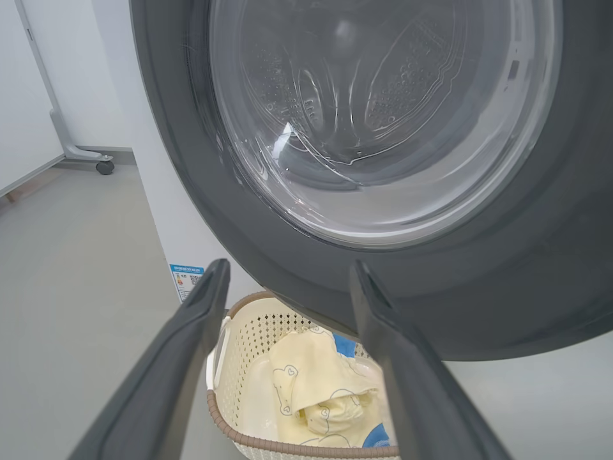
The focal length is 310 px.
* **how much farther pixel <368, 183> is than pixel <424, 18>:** 3.9 inches
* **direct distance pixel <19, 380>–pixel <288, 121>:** 24.9 inches
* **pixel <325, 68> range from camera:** 14.9 inches
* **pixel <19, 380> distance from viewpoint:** 19.9 inches
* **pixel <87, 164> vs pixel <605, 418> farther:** pixel <87, 164>
